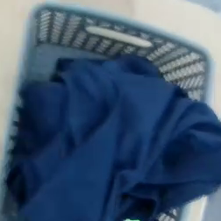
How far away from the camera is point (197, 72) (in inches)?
15.67

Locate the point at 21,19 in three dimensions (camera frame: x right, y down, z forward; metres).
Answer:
(-0.124, -0.135, 0.441)

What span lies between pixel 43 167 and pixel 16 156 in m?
0.055

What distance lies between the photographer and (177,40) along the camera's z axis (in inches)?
14.62

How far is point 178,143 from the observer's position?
349mm

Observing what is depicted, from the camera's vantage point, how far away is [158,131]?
330 mm

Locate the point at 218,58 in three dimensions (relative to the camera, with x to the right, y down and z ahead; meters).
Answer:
(0.186, -0.092, 0.528)

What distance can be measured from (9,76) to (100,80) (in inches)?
6.54

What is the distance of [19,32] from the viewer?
44.0 cm

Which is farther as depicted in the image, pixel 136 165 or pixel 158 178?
pixel 158 178

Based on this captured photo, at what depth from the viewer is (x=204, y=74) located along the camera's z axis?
0.383 metres

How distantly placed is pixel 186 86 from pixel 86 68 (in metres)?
0.152

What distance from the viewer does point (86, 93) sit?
0.320m

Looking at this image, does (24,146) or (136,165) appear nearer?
(136,165)

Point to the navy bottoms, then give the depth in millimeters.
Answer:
(116, 163), 317 millimeters

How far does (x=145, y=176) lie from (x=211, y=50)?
0.923 feet

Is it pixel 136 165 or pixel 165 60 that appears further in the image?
pixel 165 60

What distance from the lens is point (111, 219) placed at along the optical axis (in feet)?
1.032
